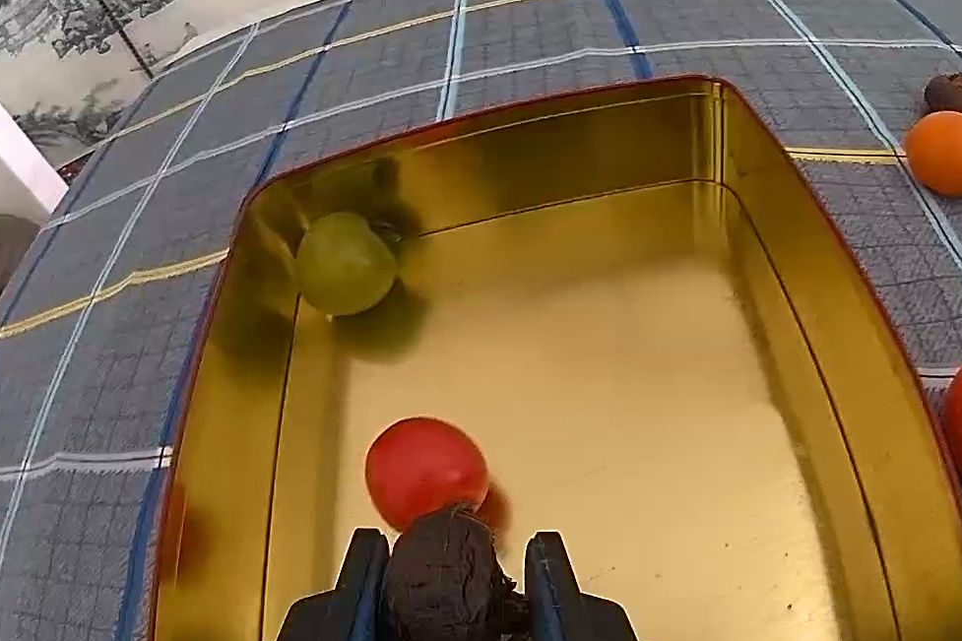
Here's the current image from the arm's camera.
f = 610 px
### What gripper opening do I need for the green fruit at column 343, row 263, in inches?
1.3 inches, roughly.

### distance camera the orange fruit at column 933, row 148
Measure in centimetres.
The orange fruit at column 933, row 148 sits about 16.5 centimetres away.

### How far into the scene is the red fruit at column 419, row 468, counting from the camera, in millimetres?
Estimated at 151 millimetres.

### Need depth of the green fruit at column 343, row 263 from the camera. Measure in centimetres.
The green fruit at column 343, row 263 sits about 20.3 centimetres away.

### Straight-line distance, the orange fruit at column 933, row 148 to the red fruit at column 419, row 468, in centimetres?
I get 22.5 centimetres.

